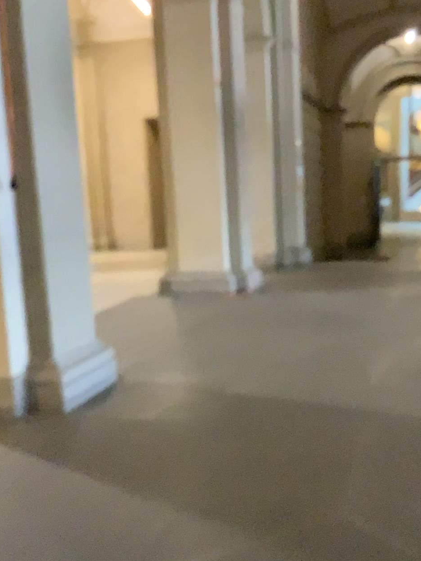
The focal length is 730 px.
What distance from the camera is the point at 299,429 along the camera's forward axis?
344cm

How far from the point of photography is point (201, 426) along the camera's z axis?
358 cm

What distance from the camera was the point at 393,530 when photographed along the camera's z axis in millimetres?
2382

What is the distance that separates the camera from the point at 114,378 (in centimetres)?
450

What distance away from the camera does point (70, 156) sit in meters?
4.22

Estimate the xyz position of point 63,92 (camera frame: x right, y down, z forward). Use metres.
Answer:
(-0.81, -1.04, 4.16)

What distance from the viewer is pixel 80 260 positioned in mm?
4261

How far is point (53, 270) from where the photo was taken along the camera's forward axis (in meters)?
4.11

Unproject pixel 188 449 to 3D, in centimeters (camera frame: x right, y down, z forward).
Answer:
(-10, 76, 327)

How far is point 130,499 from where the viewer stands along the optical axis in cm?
278

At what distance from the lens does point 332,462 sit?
9.85 ft
